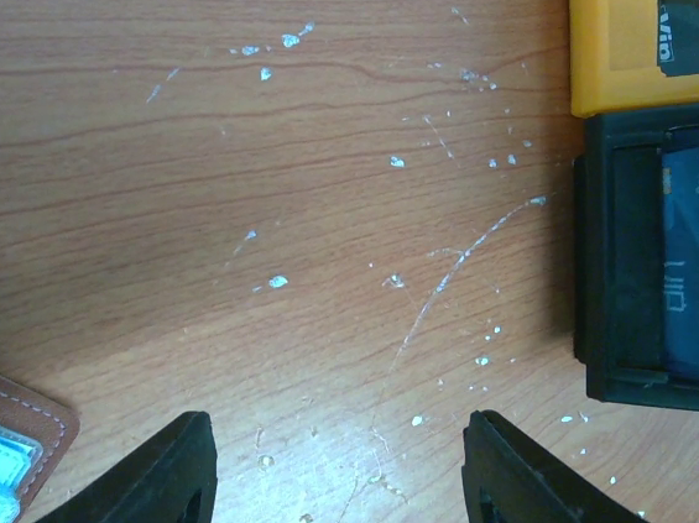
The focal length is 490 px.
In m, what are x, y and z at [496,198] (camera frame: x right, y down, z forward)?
(0.065, -0.028, 0.218)

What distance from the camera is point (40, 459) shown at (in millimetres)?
123

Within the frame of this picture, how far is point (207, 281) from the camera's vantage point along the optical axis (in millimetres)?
152

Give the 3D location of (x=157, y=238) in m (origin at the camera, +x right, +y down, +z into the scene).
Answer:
(-0.059, -0.007, 0.145)

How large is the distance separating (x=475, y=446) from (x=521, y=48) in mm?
199

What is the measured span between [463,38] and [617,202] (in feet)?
0.315

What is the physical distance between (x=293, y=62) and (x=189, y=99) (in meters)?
0.041

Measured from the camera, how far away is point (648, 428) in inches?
10.61

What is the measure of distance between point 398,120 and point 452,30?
0.052 m

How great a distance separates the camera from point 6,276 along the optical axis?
125 millimetres

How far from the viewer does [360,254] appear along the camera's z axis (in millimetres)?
181

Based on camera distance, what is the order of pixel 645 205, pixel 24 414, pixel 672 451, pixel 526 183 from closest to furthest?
pixel 24 414 < pixel 645 205 < pixel 526 183 < pixel 672 451

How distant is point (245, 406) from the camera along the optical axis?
0.157 metres

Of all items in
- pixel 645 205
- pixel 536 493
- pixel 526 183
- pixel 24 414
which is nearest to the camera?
pixel 536 493

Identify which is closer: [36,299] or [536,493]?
[536,493]

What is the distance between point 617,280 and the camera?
20.7 cm

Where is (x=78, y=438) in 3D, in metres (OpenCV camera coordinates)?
(-0.076, 0.050, 0.132)

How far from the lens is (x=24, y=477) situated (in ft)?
0.390

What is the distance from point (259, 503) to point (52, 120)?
13.4 centimetres

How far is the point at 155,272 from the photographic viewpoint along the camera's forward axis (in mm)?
145

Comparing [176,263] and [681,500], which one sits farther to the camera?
[681,500]

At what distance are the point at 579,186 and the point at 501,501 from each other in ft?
0.618

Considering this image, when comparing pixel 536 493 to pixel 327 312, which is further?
pixel 327 312
